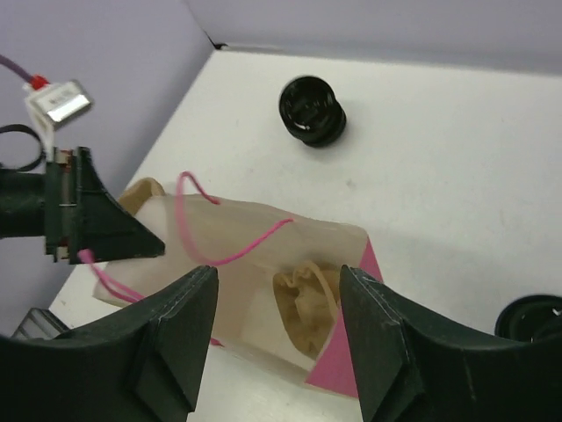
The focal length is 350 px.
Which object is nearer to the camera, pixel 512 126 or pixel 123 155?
pixel 512 126

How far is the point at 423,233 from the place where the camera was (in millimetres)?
487

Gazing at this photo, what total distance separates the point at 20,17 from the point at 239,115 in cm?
39.7

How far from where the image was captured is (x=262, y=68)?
30.20 inches

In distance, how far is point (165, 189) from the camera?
71.8 centimetres

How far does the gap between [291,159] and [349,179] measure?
0.118 meters

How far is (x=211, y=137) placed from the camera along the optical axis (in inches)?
28.87

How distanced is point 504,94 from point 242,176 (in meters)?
0.452

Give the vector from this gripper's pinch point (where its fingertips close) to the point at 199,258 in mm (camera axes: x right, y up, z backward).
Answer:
(-77, -31, -200)

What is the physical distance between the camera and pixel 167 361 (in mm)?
80

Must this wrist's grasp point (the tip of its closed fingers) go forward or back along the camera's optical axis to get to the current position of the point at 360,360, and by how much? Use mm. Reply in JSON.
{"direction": "back", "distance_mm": 40}

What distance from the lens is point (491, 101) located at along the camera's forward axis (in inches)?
21.05

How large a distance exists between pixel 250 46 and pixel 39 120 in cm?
63.3

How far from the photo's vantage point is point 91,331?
6.9 cm

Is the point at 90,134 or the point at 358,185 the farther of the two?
the point at 90,134

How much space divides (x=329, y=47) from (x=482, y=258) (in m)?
0.509

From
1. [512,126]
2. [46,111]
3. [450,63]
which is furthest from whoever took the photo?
[450,63]

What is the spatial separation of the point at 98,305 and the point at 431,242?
59.7 cm

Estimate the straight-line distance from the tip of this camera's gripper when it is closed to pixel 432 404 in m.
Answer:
0.094

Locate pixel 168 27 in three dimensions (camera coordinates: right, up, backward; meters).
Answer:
(-0.253, 0.415, -0.781)

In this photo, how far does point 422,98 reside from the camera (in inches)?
22.96

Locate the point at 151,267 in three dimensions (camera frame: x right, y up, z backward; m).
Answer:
(-0.125, -0.056, -0.336)

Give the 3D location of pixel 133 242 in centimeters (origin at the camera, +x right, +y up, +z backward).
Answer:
(-13.9, -3.1, -33.0)

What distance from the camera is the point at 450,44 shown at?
0.580m

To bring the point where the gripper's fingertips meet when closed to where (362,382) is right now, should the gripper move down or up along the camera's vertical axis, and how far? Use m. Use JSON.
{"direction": "down", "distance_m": 0.036}

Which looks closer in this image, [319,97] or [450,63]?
[319,97]

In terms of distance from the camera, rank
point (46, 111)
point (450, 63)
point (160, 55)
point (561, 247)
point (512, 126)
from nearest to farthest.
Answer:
point (46, 111), point (561, 247), point (512, 126), point (450, 63), point (160, 55)
